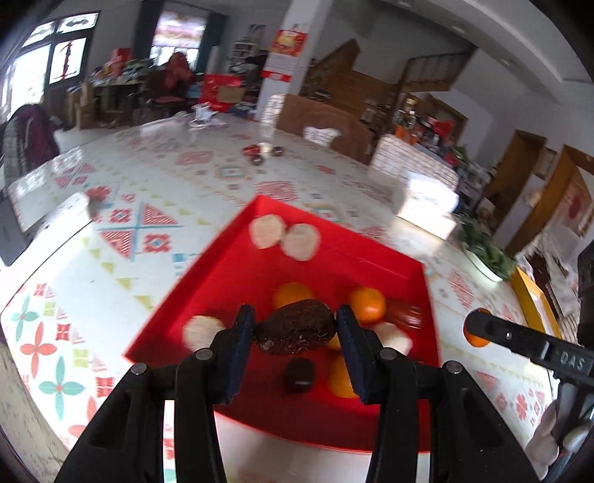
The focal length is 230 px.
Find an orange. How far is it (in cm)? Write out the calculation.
Position in the image: (289, 292)
Endpoints: (273, 298), (308, 288)
Apparent size = sqrt((308 - 273)**2 + (298 - 288)**2) = 36 px
Real size ~ 3.1 cm
Distance = focal length * real size / apparent size = 230 * 3.1 / 36 = 19.8 cm
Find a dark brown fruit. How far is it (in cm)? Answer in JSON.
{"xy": [302, 326], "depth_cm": 10.7}
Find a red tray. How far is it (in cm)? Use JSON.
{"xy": [234, 274], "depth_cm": 21.2}
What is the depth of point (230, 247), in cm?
23.6
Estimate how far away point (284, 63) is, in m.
1.860
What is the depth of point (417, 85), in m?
3.170
